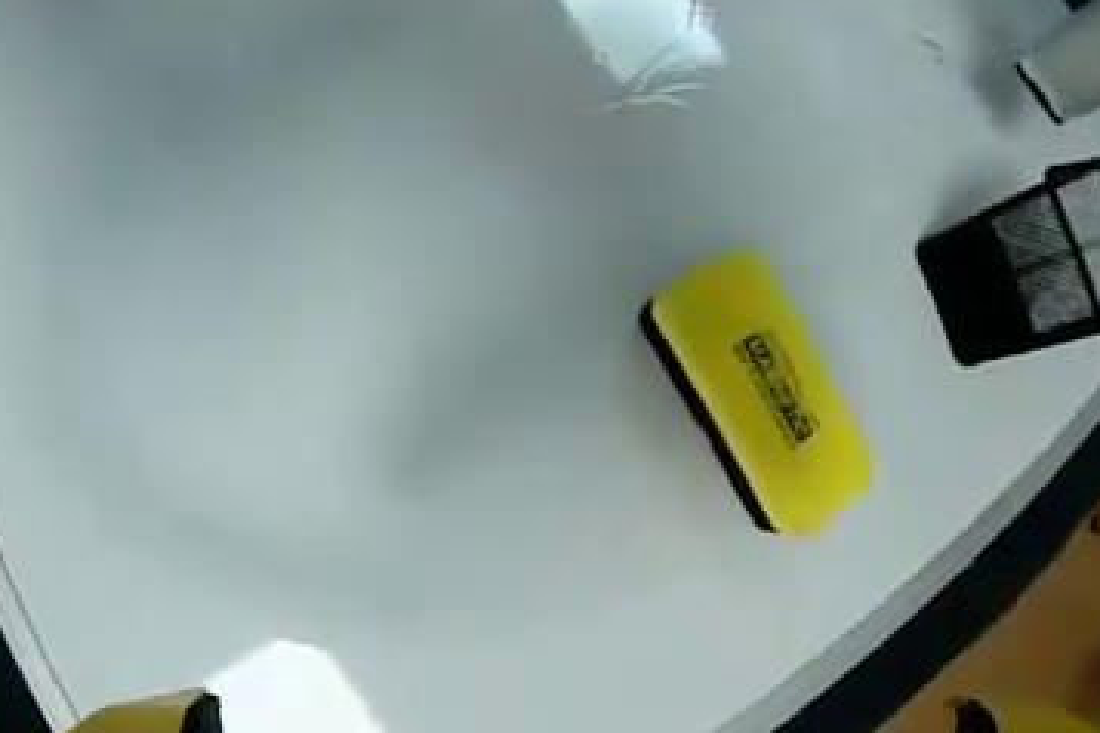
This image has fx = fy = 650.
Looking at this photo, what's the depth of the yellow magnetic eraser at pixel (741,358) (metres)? 0.242
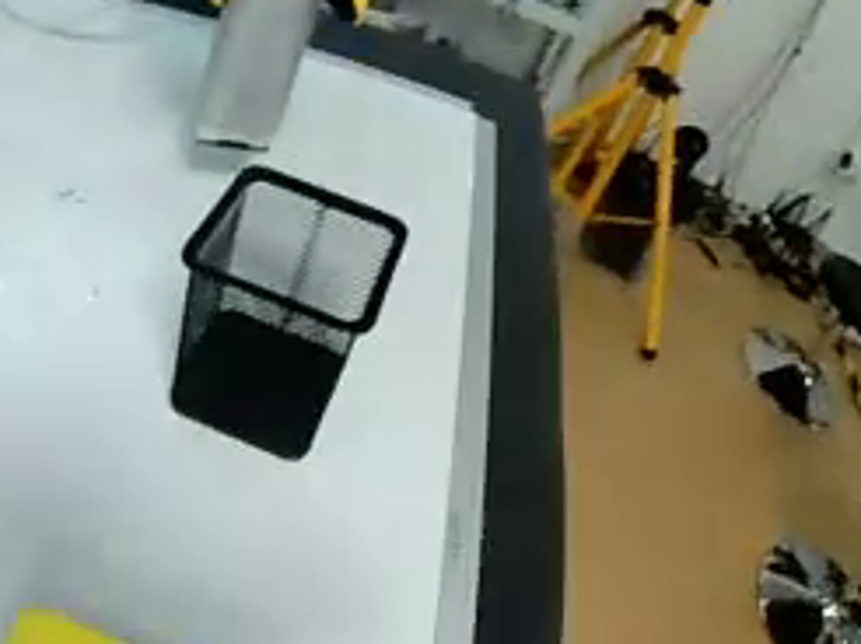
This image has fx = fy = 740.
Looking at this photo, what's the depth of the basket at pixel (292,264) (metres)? 0.343
